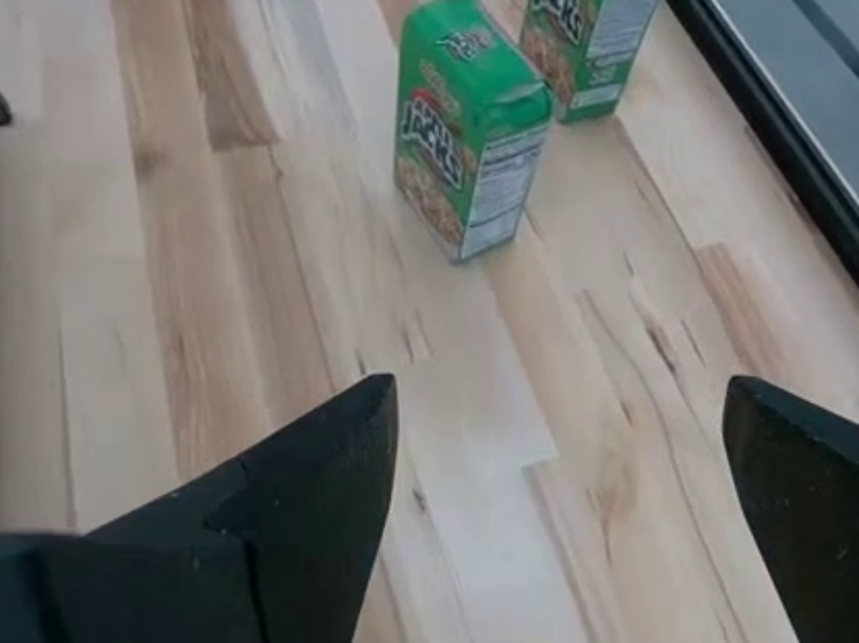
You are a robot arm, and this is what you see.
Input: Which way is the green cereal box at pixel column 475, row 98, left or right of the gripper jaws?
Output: Left
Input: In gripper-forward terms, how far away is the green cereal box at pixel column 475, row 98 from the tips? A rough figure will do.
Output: 21 cm
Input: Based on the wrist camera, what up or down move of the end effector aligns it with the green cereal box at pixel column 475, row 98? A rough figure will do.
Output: 3 cm up
